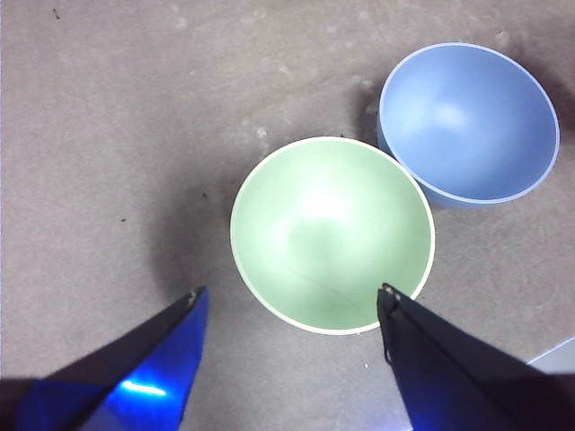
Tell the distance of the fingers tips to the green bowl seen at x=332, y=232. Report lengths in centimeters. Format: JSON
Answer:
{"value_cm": 23.8}
